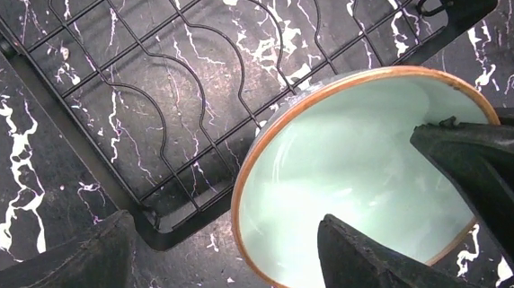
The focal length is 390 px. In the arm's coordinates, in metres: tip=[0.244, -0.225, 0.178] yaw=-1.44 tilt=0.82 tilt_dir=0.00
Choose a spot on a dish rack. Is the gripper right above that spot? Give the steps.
Dish rack: at (157, 46)
Where the gripper would land: (199, 184)
Error right in the picture ≈ -0.031 m
Error up in the picture ≈ 0.107 m
Picture right, in the arm's axes = (cos(yaw), sin(yaw)) = (cos(-1.44), sin(-1.44)) = (0.130, -0.991)
Picture up, in the arm's axes = (-sin(yaw), cos(yaw)) = (0.991, 0.130)
Move = error right · picture right + error up · picture up = -0.031 · (0.130, -0.991) + 0.107 · (0.991, 0.130) = (0.102, 0.045) m
Goal = tip + move = (0.244, -0.225) + (0.102, 0.045) = (0.346, -0.180) m
Length of the move = √(0.102² + 0.045²) = 0.111 m
Lined up (within 0.02 m)? 0.111 ≥ 0.02, so no
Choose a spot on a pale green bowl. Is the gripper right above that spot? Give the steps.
Pale green bowl: at (334, 162)
Where the gripper would land: (199, 184)
Error right in the picture ≈ 0.066 m
Error up in the picture ≈ 0.021 m
Picture right, in the arm's axes = (cos(yaw), sin(yaw)) = (cos(-1.44), sin(-1.44)) = (0.130, -0.991)
Picture up, in the arm's axes = (-sin(yaw), cos(yaw)) = (0.991, 0.130)
Move = error right · picture right + error up · picture up = 0.066 · (0.130, -0.991) + 0.021 · (0.991, 0.130) = (0.029, -0.063) m
Goal = tip + move = (0.244, -0.225) + (0.029, -0.063) = (0.273, -0.288) m
Length of the move = √(0.029² + (-0.063)²) = 0.069 m
Lined up (within 0.02 m)? 0.069 ≥ 0.02, so no
